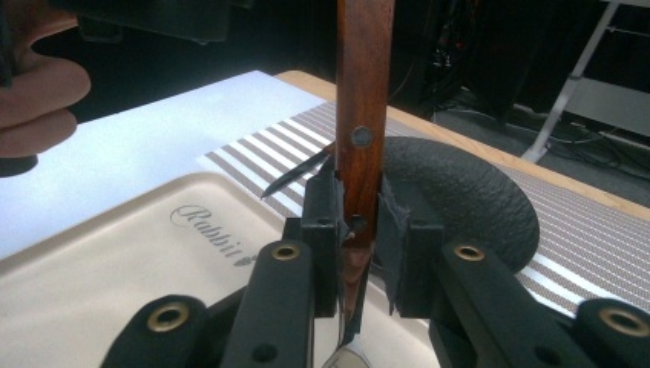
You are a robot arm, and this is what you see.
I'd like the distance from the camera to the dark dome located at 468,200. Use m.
0.336 metres
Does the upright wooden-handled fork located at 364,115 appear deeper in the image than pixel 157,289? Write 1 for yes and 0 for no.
0
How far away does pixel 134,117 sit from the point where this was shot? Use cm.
46.0 centimetres
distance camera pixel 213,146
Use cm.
41.0 centimetres
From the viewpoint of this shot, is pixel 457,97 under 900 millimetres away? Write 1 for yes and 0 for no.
0
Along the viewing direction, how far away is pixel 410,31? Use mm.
1460 millimetres
